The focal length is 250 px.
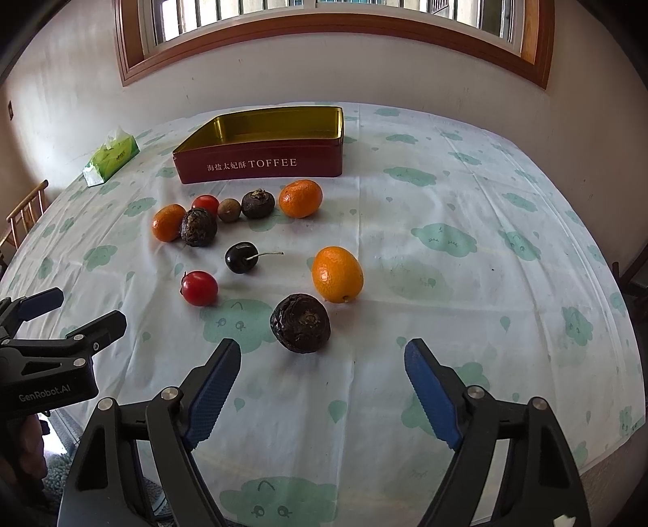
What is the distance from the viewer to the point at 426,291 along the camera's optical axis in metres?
0.19

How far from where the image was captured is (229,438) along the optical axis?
123mm

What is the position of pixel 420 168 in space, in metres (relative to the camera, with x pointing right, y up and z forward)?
(0.142, 0.155, 0.318)

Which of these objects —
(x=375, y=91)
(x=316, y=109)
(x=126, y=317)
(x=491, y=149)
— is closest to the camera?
(x=126, y=317)

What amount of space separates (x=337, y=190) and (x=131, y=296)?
0.25 metres

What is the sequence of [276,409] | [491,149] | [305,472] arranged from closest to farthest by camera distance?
[305,472] < [276,409] < [491,149]

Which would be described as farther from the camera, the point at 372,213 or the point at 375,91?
the point at 375,91

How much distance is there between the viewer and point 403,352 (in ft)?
0.52

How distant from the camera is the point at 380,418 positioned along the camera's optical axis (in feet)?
0.43

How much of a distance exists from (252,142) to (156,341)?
23.9 cm

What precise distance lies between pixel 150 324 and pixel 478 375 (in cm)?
25.9

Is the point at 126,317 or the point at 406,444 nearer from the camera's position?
the point at 406,444

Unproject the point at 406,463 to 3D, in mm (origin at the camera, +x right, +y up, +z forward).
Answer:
(50, -113, 111)

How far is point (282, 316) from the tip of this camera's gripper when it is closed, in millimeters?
34

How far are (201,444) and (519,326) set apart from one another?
0.26 metres

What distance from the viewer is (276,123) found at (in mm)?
380

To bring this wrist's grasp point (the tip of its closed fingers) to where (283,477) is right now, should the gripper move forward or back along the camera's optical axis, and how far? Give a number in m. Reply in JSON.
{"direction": "back", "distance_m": 0.021}

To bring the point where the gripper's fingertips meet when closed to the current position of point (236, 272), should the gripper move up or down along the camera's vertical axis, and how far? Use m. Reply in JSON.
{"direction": "up", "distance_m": 0.039}

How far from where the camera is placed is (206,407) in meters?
0.07

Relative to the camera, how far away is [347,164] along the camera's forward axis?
317mm

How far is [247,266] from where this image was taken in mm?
195

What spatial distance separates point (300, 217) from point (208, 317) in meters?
0.12

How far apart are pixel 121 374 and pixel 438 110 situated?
89.9 cm

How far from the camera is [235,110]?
0.55 meters

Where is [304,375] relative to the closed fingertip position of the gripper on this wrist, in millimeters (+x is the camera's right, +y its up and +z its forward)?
(-13, -28, 22)

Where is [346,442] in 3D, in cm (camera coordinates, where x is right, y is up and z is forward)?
(1.4, -9.9, 12.3)
